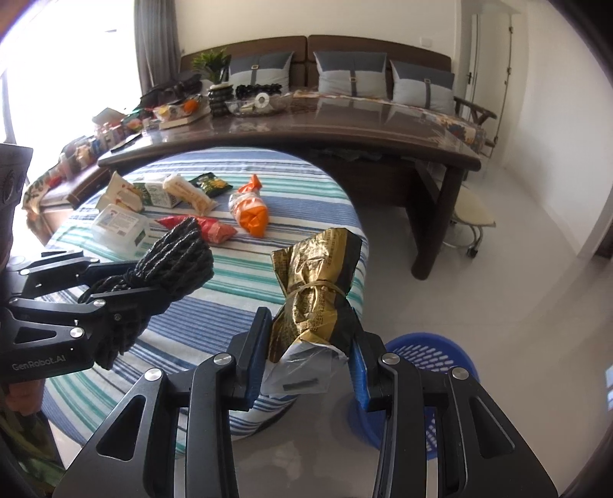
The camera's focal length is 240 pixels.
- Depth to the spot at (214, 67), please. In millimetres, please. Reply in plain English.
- Roughly 622 millimeters.
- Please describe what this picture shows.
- The picture shows a black robotic gripper holding a shiny gold, black and silver package in a room with a striped cloth-covered table bearing assorted packages, a blue basket on the floor, and a long dark table in front of a cushioned bench.
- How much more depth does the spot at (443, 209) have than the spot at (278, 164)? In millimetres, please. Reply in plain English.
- I'd say 160 millimeters.
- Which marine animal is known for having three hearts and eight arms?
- The octopus
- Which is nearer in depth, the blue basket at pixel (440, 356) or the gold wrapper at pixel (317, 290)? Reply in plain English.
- The nearer one is the gold wrapper.
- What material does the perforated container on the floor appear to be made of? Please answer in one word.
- Plastic
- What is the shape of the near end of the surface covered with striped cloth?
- It has a rounded, curved edge.
